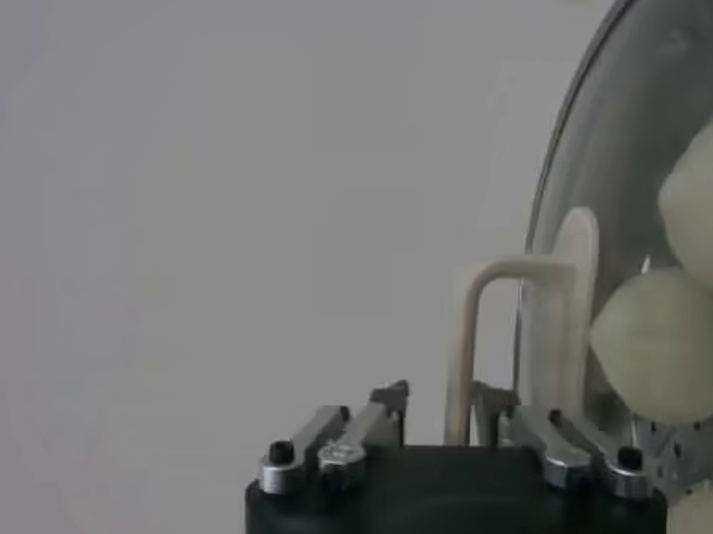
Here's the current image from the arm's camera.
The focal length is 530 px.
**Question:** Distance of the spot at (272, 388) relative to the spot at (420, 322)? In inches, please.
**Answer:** ~5.8in.

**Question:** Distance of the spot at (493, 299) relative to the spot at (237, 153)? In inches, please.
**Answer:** ~10.6in.

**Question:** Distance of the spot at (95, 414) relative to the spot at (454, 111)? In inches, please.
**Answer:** ~16.6in.

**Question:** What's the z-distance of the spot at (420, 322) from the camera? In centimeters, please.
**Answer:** ~48.8cm.

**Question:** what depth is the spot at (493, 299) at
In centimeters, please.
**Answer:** ~49.2cm.

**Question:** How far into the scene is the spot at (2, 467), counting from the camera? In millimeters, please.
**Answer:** ~501mm.

